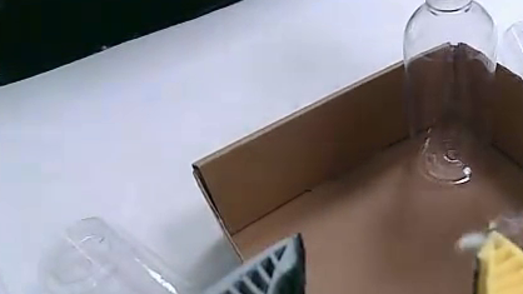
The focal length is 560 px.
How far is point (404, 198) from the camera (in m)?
0.304
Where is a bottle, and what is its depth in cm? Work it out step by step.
Pixel: (451, 39)
Edge pixels: (406, 74), (493, 74)
Size in the image = 493 - 406 = 87 px
Actual size: about 4.2 cm
Depth = focal length * actual size / size in the image = 560 * 4.2 / 87 = 27.0 cm
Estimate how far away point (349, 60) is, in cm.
40.5
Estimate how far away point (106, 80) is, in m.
0.425
